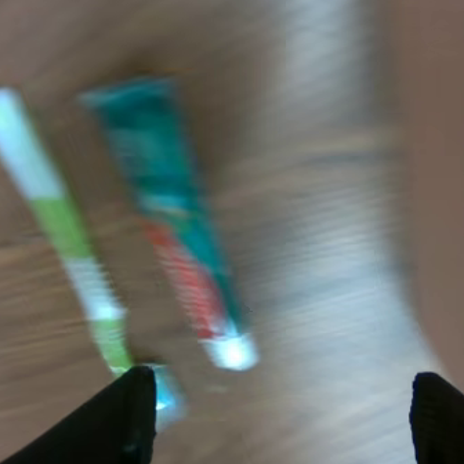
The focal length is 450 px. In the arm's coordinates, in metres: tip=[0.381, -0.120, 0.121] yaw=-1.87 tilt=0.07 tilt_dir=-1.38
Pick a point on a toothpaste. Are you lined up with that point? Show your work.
Toothpaste: pixel (169, 235)
Spot straight below the gripper: (270, 189)
Gap right in the image ≈ -0.047 m
Gap up in the image ≈ -0.015 m
Image right, in the arm's axes = (cos(yaw), sin(yaw)) = (cos(-1.87), sin(-1.87)) = (-0.295, -0.956)
Image up, in the arm's axes = (-sin(yaw), cos(yaw)) = (0.956, -0.295)
Move = gap right × image right + gap up × image up = -0.047 × (-0.295, -0.956) + (-0.015) × (0.956, -0.295) = (0.000, 0.049) m
New position = tip + move = (0.381, -0.120) + (0.000, 0.049) = (0.381, -0.071) m
Length of the move = √(0.000² + 0.049²) = 0.049 m
Lined up (within 0.02 m)? 0.049 ≥ 0.02, so no
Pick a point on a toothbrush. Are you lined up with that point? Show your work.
Toothbrush: pixel (51, 216)
Spot straight below the gripper: (270, 189)
Gap right in the image ≈ -0.104 m
Gap up in the image ≈ -0.012 m
Image right, in the arm's axes = (cos(yaw), sin(yaw)) = (cos(-1.87), sin(-1.87)) = (-0.295, -0.956)
Image up, in the arm's axes = (-sin(yaw), cos(yaw)) = (0.956, -0.295)
Move = gap right × image right + gap up × image up = -0.104 × (-0.295, -0.956) + (-0.012) × (0.956, -0.295) = (0.019, 0.103) m
New position = tip + move = (0.381, -0.120) + (0.019, 0.103) = (0.400, -0.017) m
Length of the move = √(0.019² + 0.103²) = 0.105 m
Lined up (within 0.02 m)? 0.105 ≥ 0.02, so no
